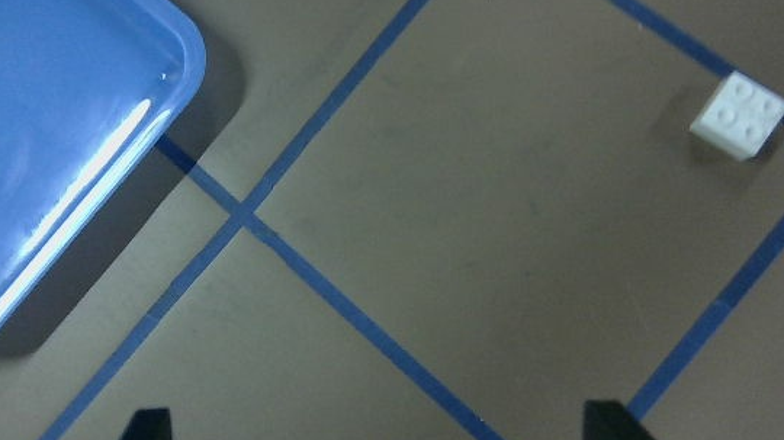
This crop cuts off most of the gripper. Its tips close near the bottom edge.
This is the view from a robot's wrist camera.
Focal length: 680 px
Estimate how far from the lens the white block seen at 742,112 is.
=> 35.2 cm
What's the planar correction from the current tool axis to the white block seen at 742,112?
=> Right by 20.6 cm, then up by 7.0 cm
